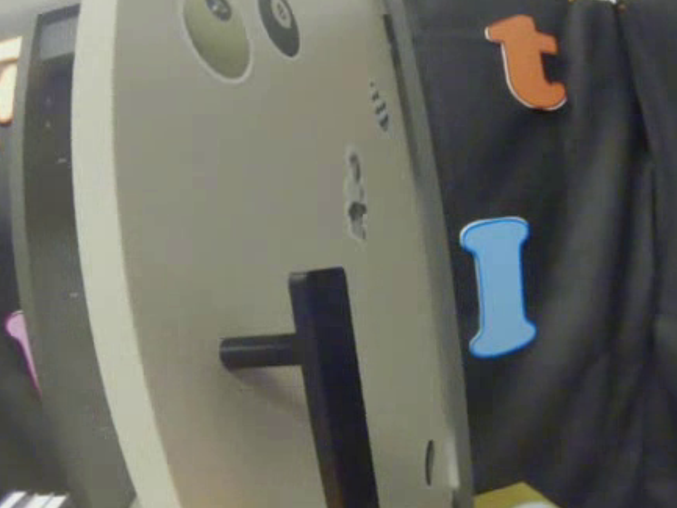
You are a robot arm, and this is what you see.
(1) depth of point <666, 399>
Report lengths in centimeters.
Solution: About 104.0cm
(2) Q: distance between point <646, 410> and point <471, 244> in centimeters?
Solution: About 72.2cm
(3) Distance of point <507, 482> from the lens in centimeters?
Solution: About 100.3cm
(4) please estimate depth for point <576, 147>
Report lengths in centimeters.
Solution: About 106.8cm
(5) Depth estimate for point <471, 163>, please. Report lengths in centimeters.
Solution: About 100.3cm
(6) dist point <666, 399> to point <580, 377> in centimeters?
Solution: About 27.7cm
(7) Point <580, 377> is less than 50cm from camera, true? Reply YES or NO.
Solution: NO
